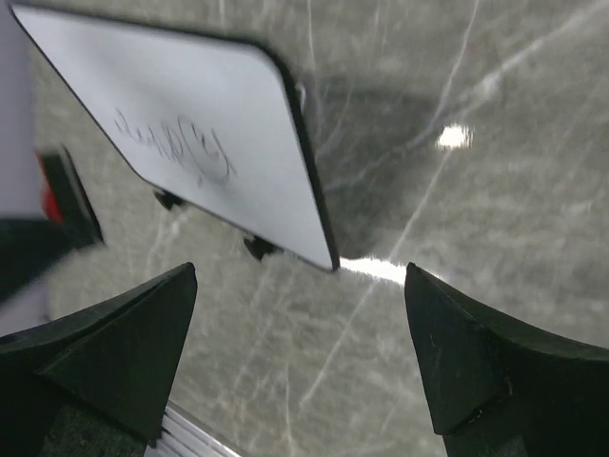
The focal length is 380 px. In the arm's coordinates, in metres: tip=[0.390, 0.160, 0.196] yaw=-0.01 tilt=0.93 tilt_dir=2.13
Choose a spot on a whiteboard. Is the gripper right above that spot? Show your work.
Whiteboard: pixel (200, 109)
Where the gripper would land: (442, 226)
Offset right in the picture: about -0.121 m
Offset up in the picture: about 0.082 m
Picture right, in the arm's axes = (cos(yaw), sin(yaw)) = (cos(-0.01), sin(-0.01)) = (1.000, -0.010)
Picture up, in the arm's axes = (-sin(yaw), cos(yaw)) = (0.010, 1.000)
Move = offset right * picture right + offset up * picture up = -0.121 * (1.000, -0.010) + 0.082 * (0.010, 1.000) = (-0.120, 0.083) m
New position = tip + move = (0.390, 0.160) + (-0.120, 0.083) = (0.270, 0.243) m
Length of the move = sqrt((-0.120)^2 + 0.083^2) = 0.146 m
Lined up (within 0.02 m)? 0.146 >= 0.02, so no
